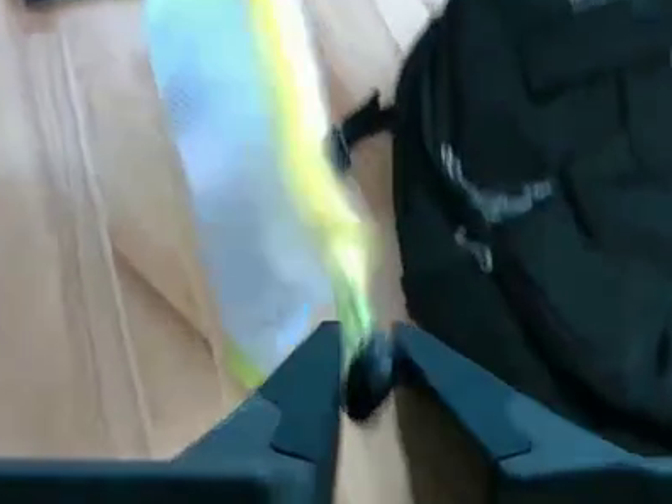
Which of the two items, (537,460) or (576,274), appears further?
(576,274)

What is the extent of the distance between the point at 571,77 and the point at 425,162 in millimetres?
129

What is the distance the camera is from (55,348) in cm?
34.9

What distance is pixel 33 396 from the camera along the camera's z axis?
334 millimetres

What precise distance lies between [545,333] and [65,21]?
18.26 inches

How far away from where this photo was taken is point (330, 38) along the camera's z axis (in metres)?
0.496

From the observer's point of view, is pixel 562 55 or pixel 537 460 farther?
pixel 562 55

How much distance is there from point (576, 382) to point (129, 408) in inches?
10.24

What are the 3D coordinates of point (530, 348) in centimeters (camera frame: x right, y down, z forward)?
(10.9, 5.4, 31.0)

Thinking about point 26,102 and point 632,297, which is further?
point 26,102

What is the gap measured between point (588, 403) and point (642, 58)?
10.36 inches

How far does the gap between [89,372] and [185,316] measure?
6.8 centimetres

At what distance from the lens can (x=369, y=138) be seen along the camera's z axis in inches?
17.59

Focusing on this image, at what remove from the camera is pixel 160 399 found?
0.341 m

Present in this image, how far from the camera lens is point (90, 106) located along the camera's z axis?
0.439 metres

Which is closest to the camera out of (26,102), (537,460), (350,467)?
(537,460)

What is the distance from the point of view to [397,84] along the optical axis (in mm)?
453

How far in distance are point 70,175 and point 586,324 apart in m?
0.366

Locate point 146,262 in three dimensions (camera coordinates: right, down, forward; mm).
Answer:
(-131, 7, 382)

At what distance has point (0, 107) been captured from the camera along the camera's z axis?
431 mm

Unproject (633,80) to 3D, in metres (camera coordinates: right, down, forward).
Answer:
(0.220, -0.127, 0.410)

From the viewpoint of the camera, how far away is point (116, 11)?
1.607 feet

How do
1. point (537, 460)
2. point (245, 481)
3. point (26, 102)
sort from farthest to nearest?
point (26, 102)
point (537, 460)
point (245, 481)
